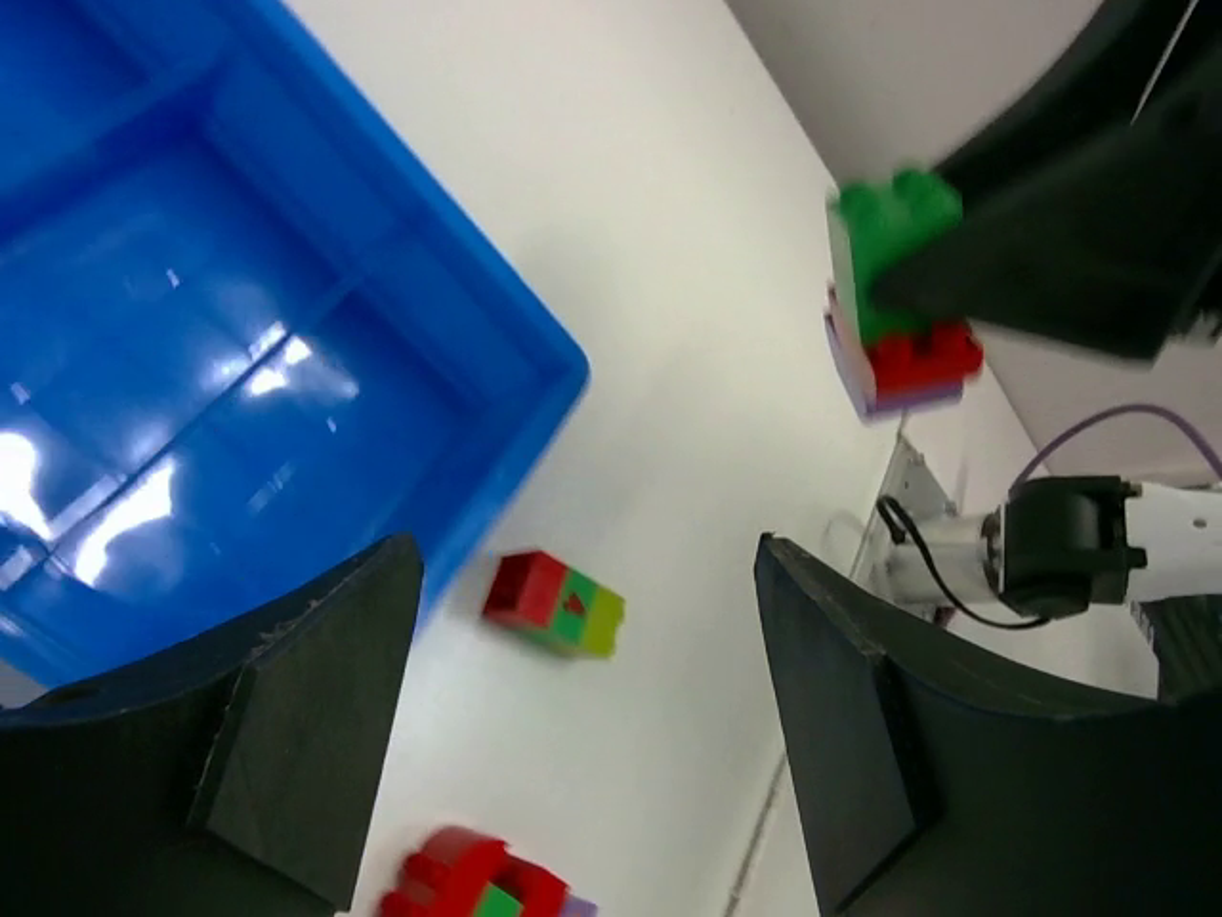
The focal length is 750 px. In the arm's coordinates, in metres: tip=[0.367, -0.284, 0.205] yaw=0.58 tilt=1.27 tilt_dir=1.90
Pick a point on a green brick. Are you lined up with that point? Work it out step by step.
Green brick: pixel (881, 224)
Where the gripper would land, going straight down: (296, 627)
Error right in the picture ≈ 0.085 m
Error up in the picture ≈ 0.099 m
Picture right, in the arm's axes = (cos(yaw), sin(yaw)) = (cos(0.58), sin(0.58)) = (0.836, 0.548)
Picture up, in the arm's axes = (-sin(yaw), cos(yaw)) = (-0.548, 0.836)
Move = error right × picture right + error up × picture up = 0.085 × (0.836, 0.548) + 0.099 × (-0.548, 0.836) = (0.017, 0.129) m
New position = tip + move = (0.367, -0.284) + (0.017, 0.129) = (0.384, -0.155) m
Length of the move = √(0.017² + 0.129²) = 0.130 m
Lined up (within 0.02 m)? 0.130 ≥ 0.02, so no
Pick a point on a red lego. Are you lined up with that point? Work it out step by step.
Red lego: pixel (940, 358)
Where the gripper would land, going straight down: (296, 627)
Error right in the picture ≈ 0.116 m
Error up in the picture ≈ 0.068 m
Picture right, in the arm's axes = (cos(yaw), sin(yaw)) = (cos(0.58), sin(0.58)) = (0.836, 0.548)
Picture up, in the arm's axes = (-sin(yaw), cos(yaw)) = (-0.548, 0.836)
Move = error right × picture right + error up × picture up = 0.116 × (0.836, 0.548) + 0.068 × (-0.548, 0.836) = (0.060, 0.120) m
New position = tip + move = (0.367, -0.284) + (0.060, 0.120) = (0.427, -0.164) m
Length of the move = √(0.060² + 0.120²) = 0.134 m
Lined up (within 0.02 m)? 0.134 ≥ 0.02, so no
